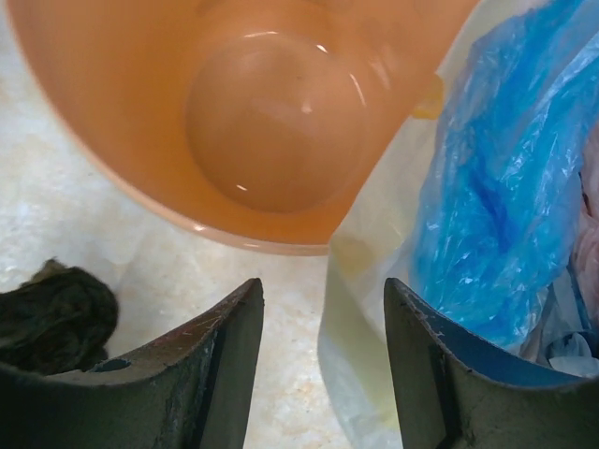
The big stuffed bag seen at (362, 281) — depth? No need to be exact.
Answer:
15 cm.
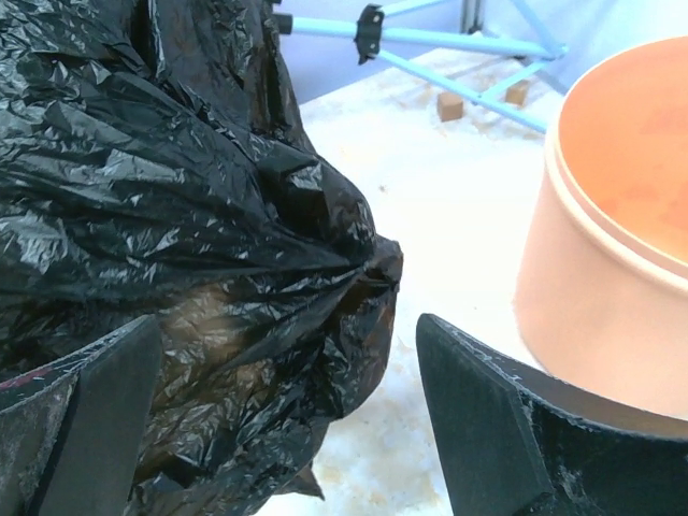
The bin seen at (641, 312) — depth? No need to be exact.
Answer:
31 cm.
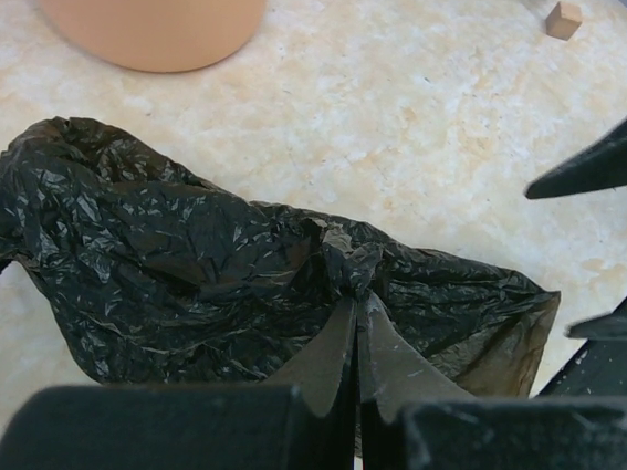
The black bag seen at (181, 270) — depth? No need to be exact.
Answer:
22 cm.
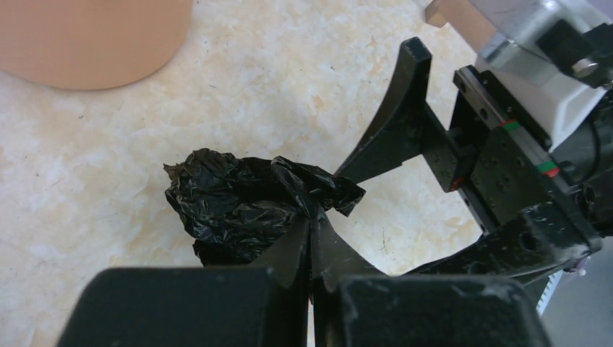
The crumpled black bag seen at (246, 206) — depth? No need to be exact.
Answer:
17 cm.
